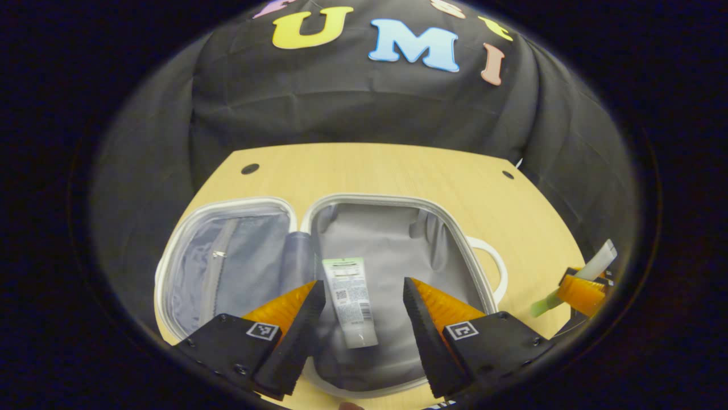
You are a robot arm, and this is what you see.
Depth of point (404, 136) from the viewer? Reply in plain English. That's 78.6 cm.
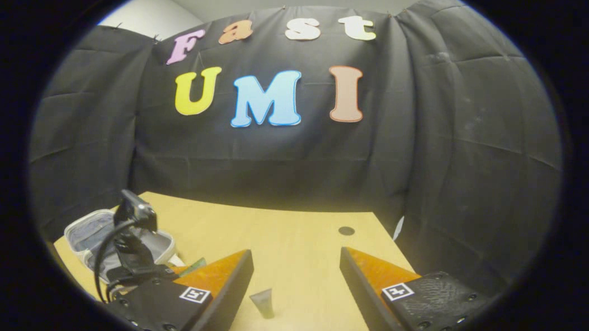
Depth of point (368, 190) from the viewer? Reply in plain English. That's 74.1 cm.
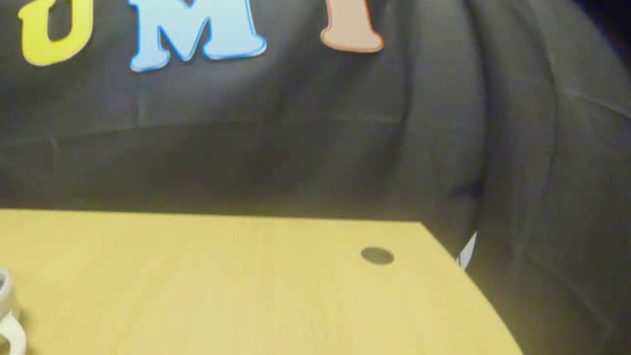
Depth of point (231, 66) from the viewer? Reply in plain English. That's 66.2 cm.
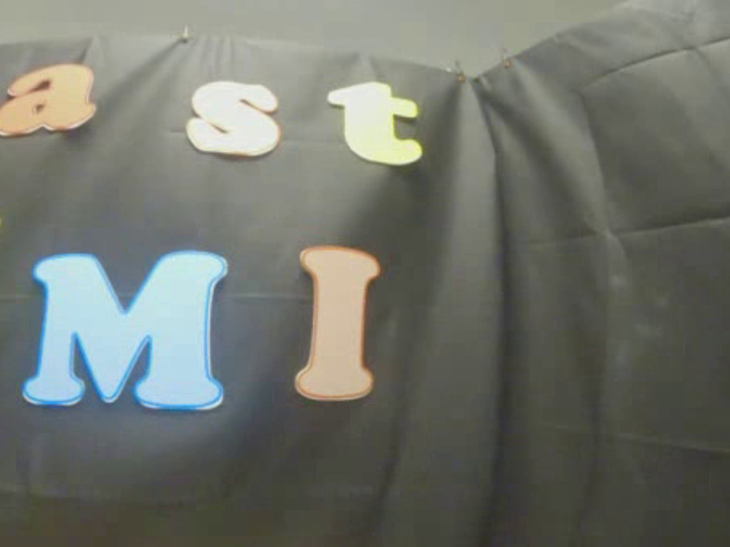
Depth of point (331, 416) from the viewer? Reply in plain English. That's 82.9 cm.
